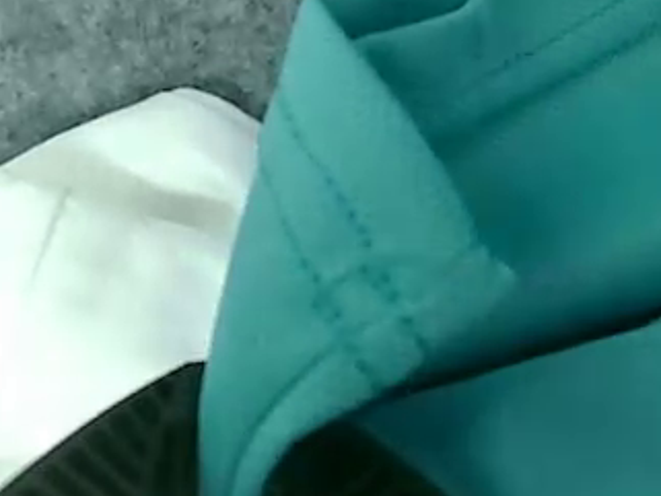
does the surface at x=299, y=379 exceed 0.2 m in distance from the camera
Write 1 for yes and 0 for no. 0
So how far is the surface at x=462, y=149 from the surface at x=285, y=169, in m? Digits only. 0.031
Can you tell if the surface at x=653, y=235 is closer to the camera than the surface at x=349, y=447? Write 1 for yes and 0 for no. 0
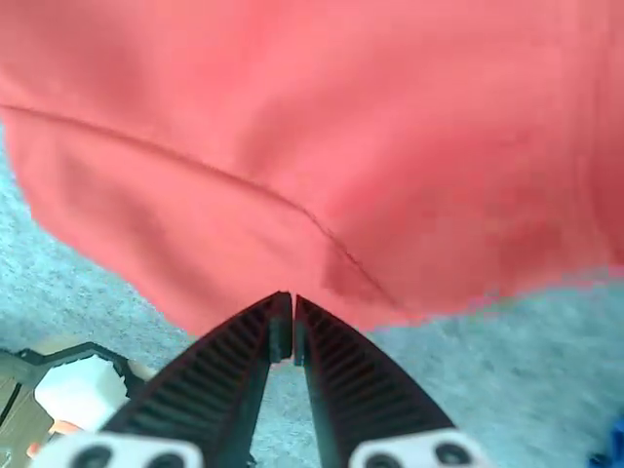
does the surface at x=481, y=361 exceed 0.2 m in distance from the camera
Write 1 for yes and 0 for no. 0
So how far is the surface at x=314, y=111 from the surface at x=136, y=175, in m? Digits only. 0.066
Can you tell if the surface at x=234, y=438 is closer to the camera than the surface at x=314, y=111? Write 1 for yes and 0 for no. 1
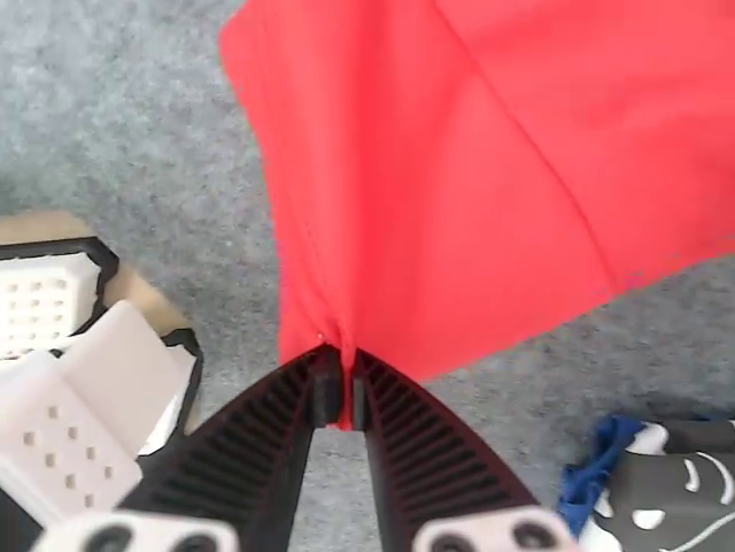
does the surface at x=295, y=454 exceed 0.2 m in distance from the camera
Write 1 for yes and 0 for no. 0
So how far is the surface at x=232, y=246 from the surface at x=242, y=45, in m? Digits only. 0.076
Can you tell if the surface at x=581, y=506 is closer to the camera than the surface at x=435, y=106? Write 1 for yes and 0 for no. 0
